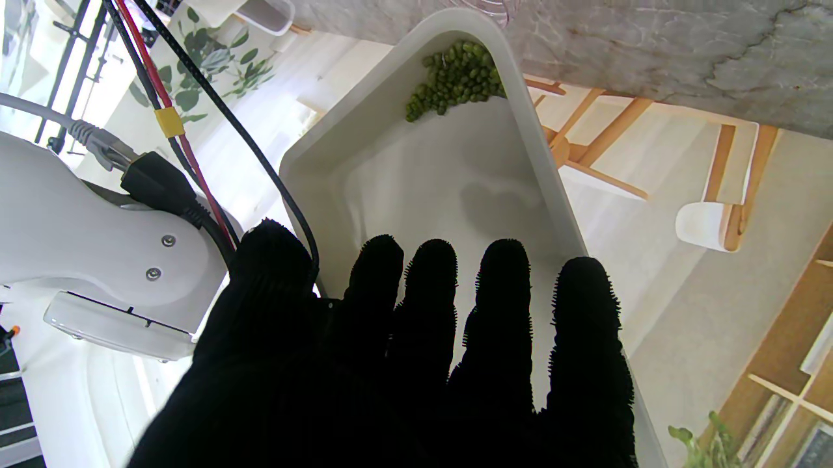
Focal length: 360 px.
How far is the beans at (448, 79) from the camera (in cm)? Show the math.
Actual size ≈ 3.0 cm
Opposite edges: (441, 51), (456, 106)
Size in pixels = √((456 − 441)² + (106 − 51)²) = 57 px
Depth = focal length × actual size ÷ size in pixels = 360 × 3.0 ÷ 57 = 18.9 cm
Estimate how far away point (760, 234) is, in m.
0.306
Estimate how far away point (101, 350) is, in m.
0.707
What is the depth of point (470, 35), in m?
0.169
